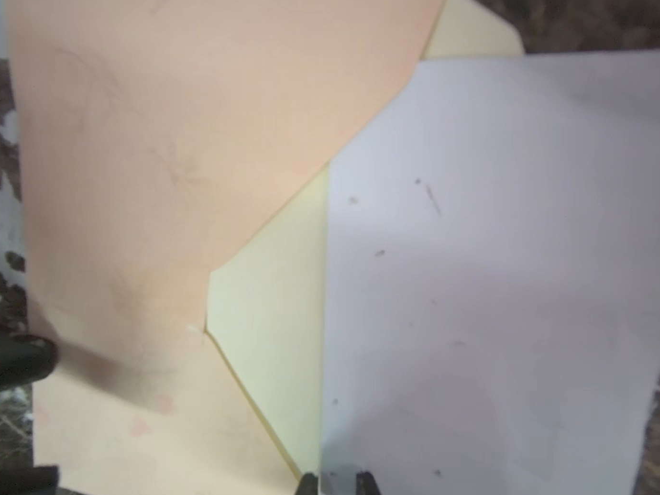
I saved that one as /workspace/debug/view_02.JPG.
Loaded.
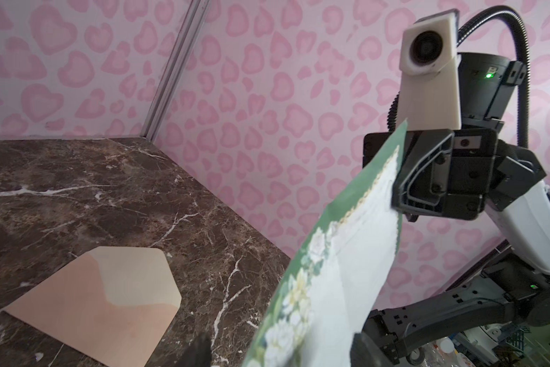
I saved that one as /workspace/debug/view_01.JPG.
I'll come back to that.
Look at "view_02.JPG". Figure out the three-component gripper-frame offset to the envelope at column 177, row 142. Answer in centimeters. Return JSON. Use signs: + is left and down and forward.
{"left_cm": 4.1, "down_cm": -8.0, "forward_cm": 3.1}
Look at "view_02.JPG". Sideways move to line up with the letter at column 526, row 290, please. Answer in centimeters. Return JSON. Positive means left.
{"left_cm": -5.0}
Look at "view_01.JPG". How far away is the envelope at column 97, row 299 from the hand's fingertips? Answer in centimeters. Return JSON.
{"value_cm": 34.4}
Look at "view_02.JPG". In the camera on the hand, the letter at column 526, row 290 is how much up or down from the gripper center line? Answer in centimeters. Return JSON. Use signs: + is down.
{"down_cm": -4.8}
